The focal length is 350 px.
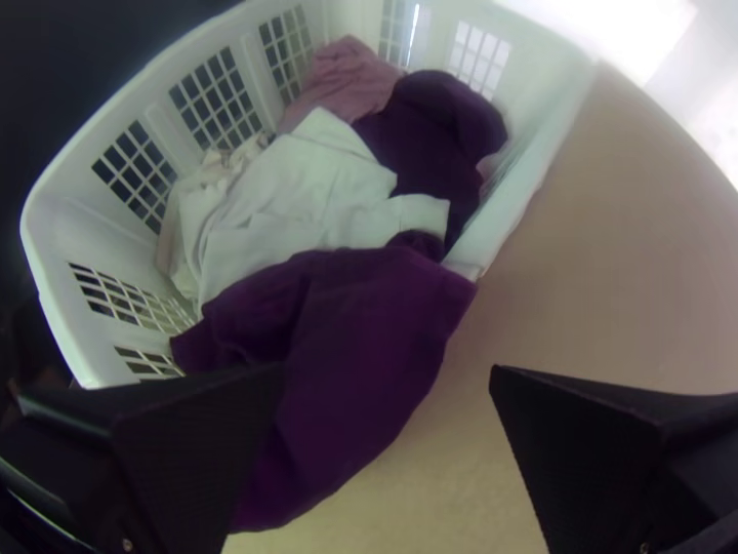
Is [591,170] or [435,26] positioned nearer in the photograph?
[591,170]

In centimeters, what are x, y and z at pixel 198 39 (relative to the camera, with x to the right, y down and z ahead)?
(-20.6, -28.1, 31.3)

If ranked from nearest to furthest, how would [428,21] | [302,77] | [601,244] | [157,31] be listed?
[601,244]
[157,31]
[428,21]
[302,77]

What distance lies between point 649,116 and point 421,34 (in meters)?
0.32

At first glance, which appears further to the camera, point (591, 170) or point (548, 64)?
point (548, 64)

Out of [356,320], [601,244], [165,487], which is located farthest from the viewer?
[601,244]

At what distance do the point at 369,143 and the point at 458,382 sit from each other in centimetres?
33.9

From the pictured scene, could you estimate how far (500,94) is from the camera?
1.323 feet

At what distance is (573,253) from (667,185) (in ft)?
0.57

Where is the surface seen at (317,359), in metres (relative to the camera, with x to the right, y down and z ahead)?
(-0.024, 0.037, 0.156)

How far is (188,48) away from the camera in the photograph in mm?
312

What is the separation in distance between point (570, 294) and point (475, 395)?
0.317ft

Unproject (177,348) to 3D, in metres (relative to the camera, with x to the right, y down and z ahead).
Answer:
(-0.185, 0.067, 0.300)

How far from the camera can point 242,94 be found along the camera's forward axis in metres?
0.43

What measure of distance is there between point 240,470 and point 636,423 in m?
0.09

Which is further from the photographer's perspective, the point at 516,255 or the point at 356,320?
the point at 516,255

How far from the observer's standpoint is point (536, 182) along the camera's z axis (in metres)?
0.23

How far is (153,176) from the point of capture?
38.4cm

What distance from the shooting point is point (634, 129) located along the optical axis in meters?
0.27

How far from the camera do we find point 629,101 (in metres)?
0.29

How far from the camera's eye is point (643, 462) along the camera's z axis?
0.04 m

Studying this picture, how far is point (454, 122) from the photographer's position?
401 millimetres

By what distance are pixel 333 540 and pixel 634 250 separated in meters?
0.30
